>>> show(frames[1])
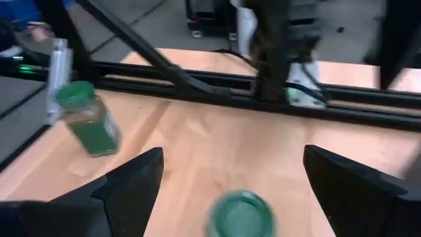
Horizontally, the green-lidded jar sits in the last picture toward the left.
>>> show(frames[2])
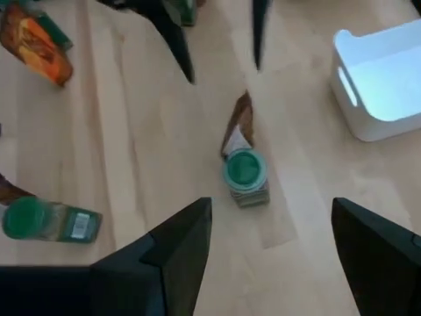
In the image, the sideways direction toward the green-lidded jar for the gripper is left.
